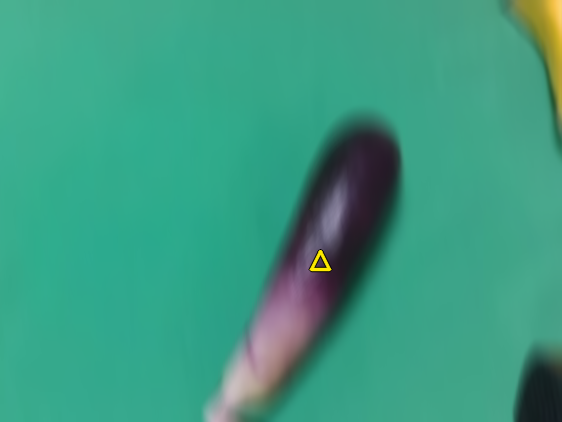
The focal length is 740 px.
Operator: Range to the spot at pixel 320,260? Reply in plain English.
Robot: The spot at pixel 320,260 lies at roughly 34.1 centimetres from the camera.
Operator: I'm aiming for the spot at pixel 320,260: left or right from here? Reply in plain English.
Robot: The lateral correction needed for the spot at pixel 320,260 is to the right.
